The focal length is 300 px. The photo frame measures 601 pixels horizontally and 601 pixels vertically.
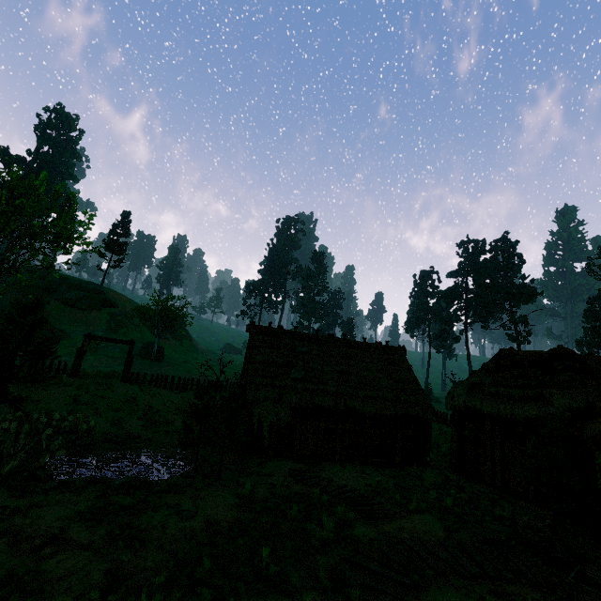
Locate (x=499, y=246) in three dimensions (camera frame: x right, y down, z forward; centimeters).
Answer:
(4399, -1196, 6656)

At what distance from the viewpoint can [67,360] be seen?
36219mm

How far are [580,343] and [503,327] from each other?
13400mm

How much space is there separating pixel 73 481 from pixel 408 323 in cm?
6605

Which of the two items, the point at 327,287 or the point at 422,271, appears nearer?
the point at 422,271

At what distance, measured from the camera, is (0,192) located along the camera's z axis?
19.5 m

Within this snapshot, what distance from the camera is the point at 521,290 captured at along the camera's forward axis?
5712 cm

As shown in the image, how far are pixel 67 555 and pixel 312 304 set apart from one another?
67.8m

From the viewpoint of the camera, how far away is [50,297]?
48938 millimetres

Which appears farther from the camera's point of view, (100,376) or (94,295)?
(94,295)

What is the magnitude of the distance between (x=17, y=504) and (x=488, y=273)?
72.9 m

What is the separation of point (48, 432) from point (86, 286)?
4622 cm

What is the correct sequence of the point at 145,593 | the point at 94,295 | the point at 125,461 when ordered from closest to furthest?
1. the point at 145,593
2. the point at 125,461
3. the point at 94,295

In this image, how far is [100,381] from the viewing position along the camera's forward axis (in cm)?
2516

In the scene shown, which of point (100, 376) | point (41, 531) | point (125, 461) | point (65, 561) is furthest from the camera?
point (100, 376)

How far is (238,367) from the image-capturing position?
62094mm

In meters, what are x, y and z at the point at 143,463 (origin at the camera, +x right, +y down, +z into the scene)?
(-7.92, 8.20, 15.12)

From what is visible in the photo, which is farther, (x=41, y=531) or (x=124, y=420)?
(x=124, y=420)

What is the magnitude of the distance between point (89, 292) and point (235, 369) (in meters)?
29.0

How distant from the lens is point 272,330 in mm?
22141

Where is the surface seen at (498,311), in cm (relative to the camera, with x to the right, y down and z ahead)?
(4175, 228, 6347)

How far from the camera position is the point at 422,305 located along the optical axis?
69.3 metres

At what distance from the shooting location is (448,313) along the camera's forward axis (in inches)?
2601
